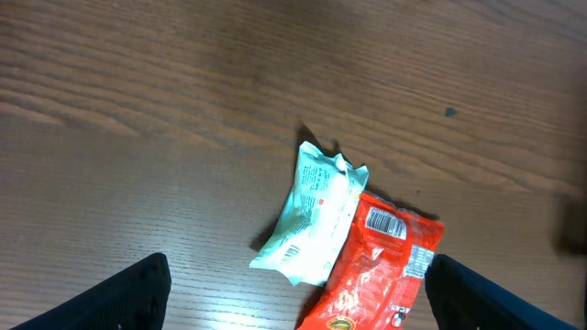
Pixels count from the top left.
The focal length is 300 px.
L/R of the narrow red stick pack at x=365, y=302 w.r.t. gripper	Right
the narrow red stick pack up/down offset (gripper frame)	Down: 17.6 cm
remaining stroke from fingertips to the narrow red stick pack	13.0 cm
